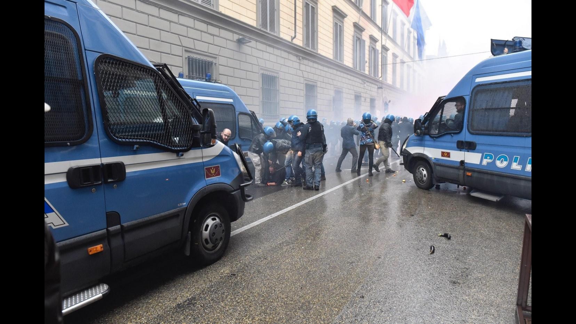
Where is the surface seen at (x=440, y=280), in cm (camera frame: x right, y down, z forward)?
(151, 117, 305)

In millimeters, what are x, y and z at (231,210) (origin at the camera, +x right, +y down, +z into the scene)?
(-697, 590, 3773)

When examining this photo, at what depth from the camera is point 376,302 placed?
105 inches

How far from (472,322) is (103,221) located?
2.99 m

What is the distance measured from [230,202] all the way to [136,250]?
1243 millimetres

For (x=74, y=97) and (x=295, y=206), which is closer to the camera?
(x=74, y=97)

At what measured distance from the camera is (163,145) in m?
2.86

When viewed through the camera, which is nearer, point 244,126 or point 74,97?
point 74,97

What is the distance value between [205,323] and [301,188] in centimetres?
558

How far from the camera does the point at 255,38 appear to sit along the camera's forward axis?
1349 centimetres

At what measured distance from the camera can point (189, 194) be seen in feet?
10.3

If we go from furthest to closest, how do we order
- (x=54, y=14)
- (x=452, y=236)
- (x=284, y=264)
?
(x=452, y=236)
(x=284, y=264)
(x=54, y=14)

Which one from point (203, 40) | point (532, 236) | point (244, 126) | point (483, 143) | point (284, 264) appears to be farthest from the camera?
point (203, 40)

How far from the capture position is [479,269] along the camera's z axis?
10.8 feet

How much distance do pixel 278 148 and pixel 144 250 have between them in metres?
5.97

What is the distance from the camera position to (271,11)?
1467 centimetres

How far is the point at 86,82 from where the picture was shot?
7.74 ft

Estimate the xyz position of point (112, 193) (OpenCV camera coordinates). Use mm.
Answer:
(-1410, 252, 2471)

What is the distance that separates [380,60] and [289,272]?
3046cm

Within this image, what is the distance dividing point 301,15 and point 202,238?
16049mm

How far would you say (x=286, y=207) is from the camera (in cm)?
593

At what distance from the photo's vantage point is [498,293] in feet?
9.14
